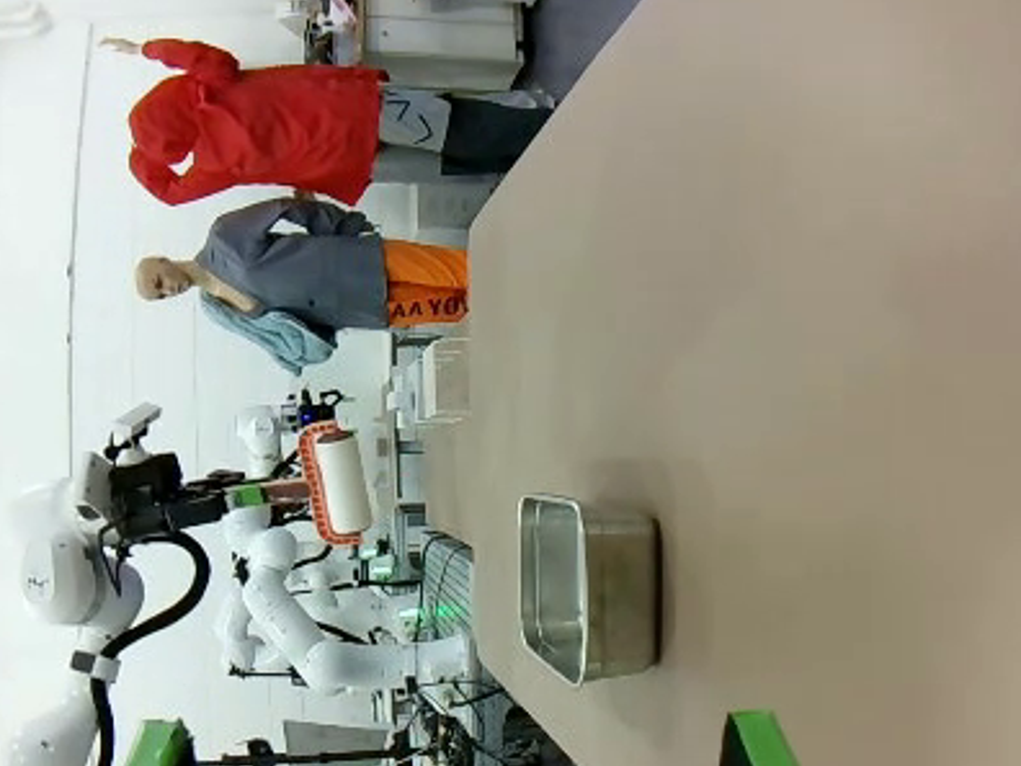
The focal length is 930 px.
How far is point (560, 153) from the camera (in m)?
0.802
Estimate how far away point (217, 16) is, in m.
4.323
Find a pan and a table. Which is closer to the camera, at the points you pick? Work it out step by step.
Pan: at (589, 589), depth ≈ 58.4 cm
Table: at (937, 246), depth ≈ 32.0 cm
Comparison: 32.0 < 58.4
Closer: table
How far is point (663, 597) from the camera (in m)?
0.602
